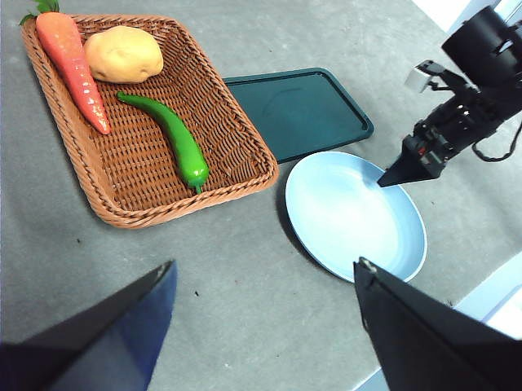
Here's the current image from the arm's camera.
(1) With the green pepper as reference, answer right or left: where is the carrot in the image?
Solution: left
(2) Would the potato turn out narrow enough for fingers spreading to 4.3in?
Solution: yes
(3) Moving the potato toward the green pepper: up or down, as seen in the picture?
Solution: down
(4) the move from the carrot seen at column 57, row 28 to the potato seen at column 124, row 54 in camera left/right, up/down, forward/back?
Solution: 2.3in to the right, then 0.6in down, then 1.3in forward
